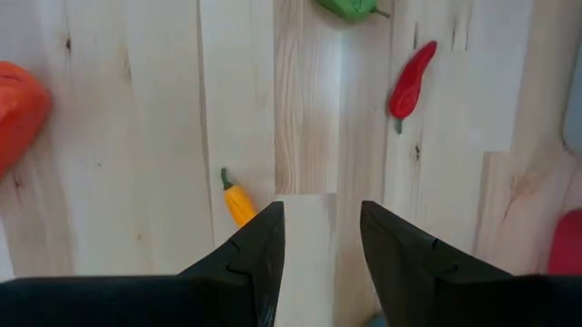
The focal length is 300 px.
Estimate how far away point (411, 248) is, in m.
0.070
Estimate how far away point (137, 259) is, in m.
0.205
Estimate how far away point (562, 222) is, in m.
0.234
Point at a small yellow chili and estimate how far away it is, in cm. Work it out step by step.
Position in the image: (238, 202)
Opposite edges: (225, 200), (245, 190)
Size in the image = sqrt((245 - 225)^2 + (200 - 190)^2) = 22 px
Physical size: about 1.5 cm
Distance from the camera = focal length * physical size / size in the image = 300 * 1.5 / 22 = 20.5 cm
